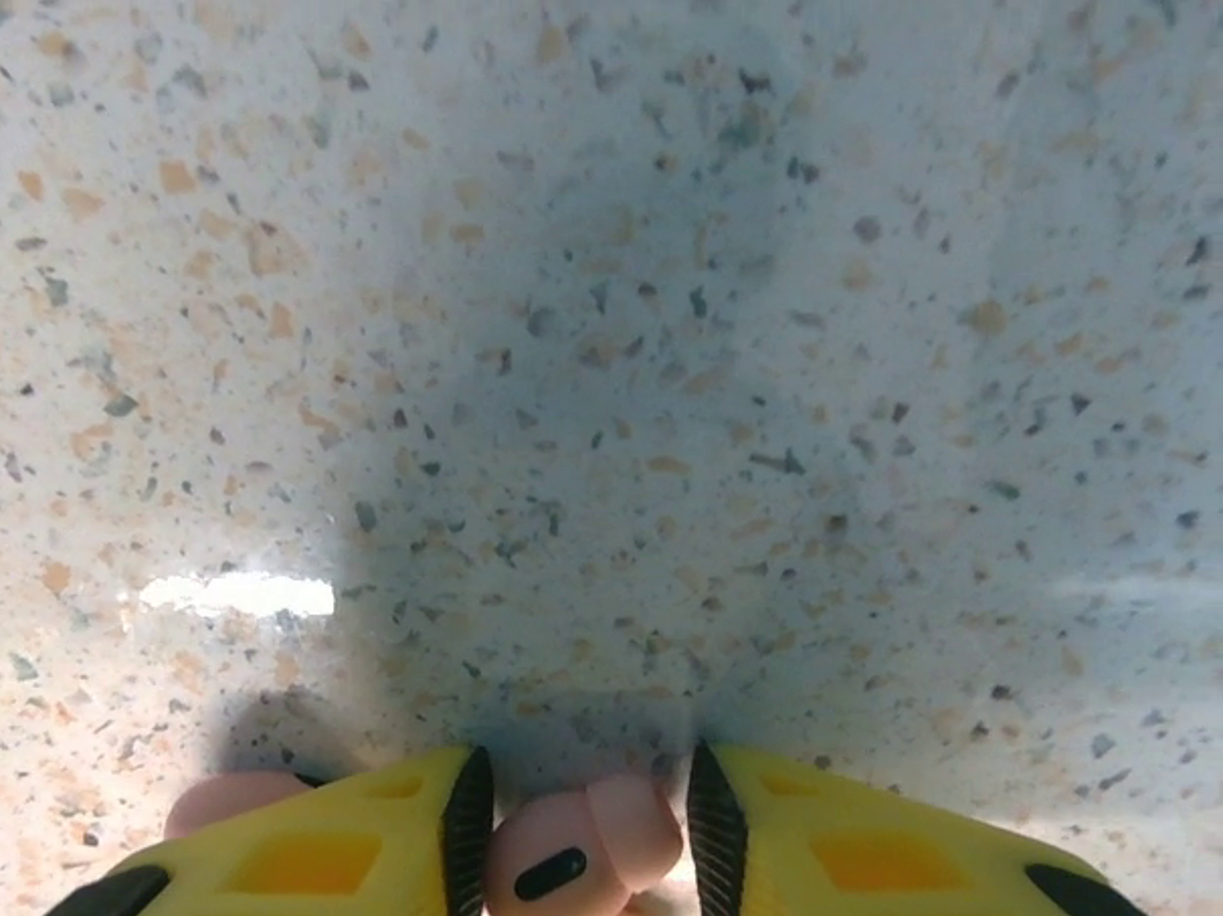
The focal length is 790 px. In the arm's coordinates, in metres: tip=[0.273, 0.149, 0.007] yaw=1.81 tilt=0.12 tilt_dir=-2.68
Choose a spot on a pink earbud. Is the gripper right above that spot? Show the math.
Pink earbud: pixel (571, 860)
Going straight down, the gripper lands at: (590, 783)
Gap right in the picture ≈ -0.002 m
Gap up in the picture ≈ -0.001 m
Picture right, in the arm's axes = (cos(yaw), sin(yaw)) = (cos(1.81), sin(1.81)) = (-0.237, 0.972)
Picture up, in the arm's axes = (-sin(yaw), cos(yaw)) = (-0.972, -0.237)
Move = gap right × picture right + gap up × picture up = -0.002 × (-0.237, 0.972) + (-0.001) × (-0.972, -0.237) = (0.001, -0.002) m
New position = tip + move = (0.273, 0.149) + (0.001, -0.002) = (0.274, 0.147) m
Length of the move = √(0.001² + (-0.002)²) = 0.002 m
Lined up (within 0.02 m)? 0.002 < 0.02, so yes
